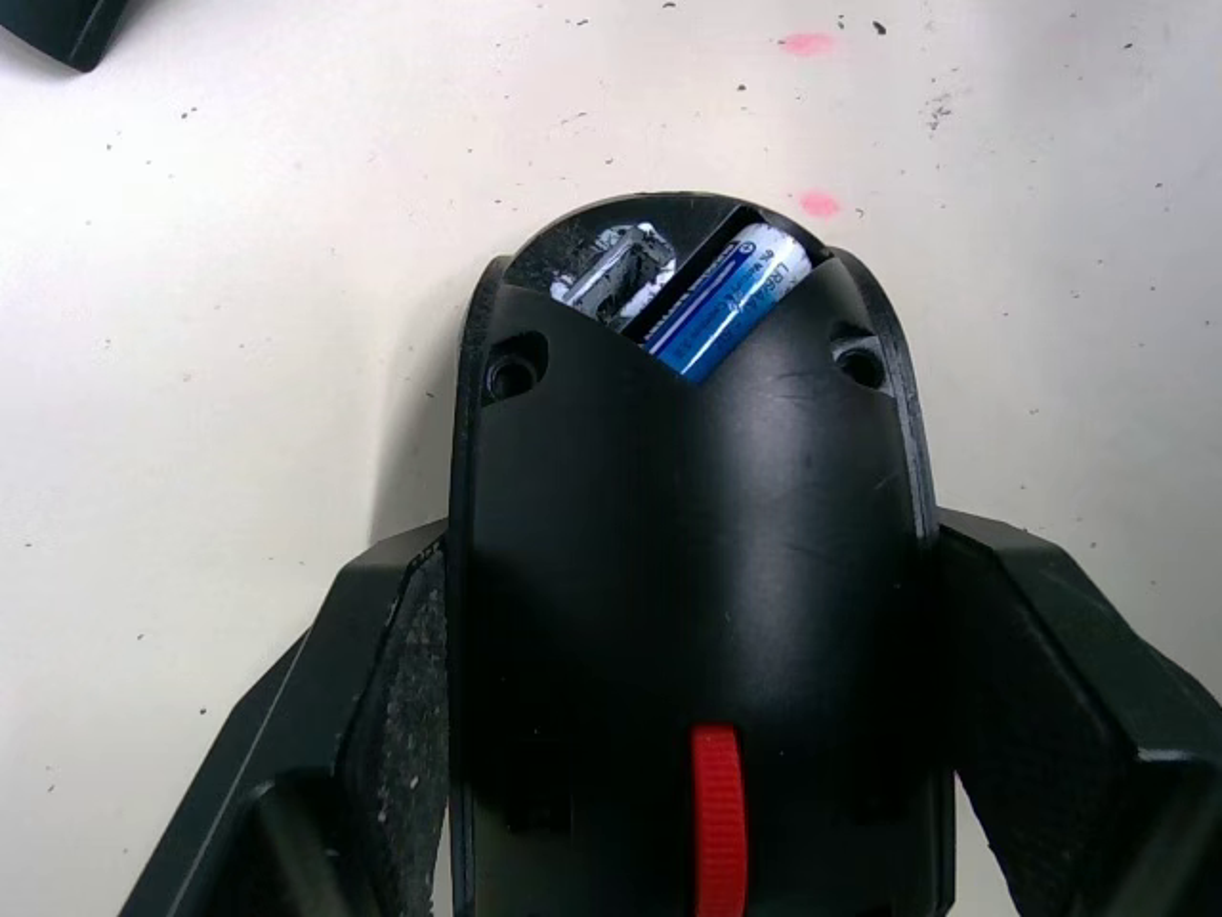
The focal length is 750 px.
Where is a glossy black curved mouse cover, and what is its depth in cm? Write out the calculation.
Pixel: (680, 554)
Edge pixels: (449, 558), (926, 554)
Span in the image = √((926 − 449)² + (558 − 554)²) = 477 px
Physical span ≈ 5.3 cm
Distance from the camera = focal length × physical span ÷ span in the image = 750 × 5.3 ÷ 477 = 8.3 cm
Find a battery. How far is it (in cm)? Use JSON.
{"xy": [760, 266], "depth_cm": 9.4}
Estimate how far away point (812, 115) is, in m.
0.132
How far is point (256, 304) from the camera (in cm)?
12.3
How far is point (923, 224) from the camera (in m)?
0.124
